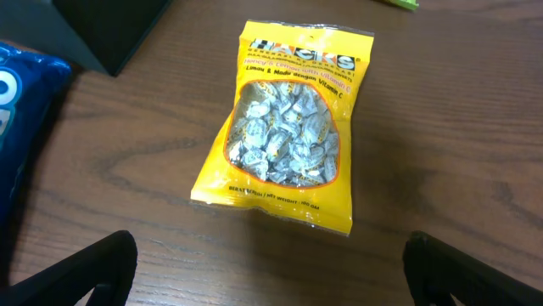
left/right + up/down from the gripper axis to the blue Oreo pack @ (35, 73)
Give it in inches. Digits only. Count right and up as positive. (-6.9, 1.6)
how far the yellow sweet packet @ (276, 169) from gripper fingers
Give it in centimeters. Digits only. 9.4
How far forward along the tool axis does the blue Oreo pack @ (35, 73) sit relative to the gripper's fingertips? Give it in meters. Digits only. 0.137
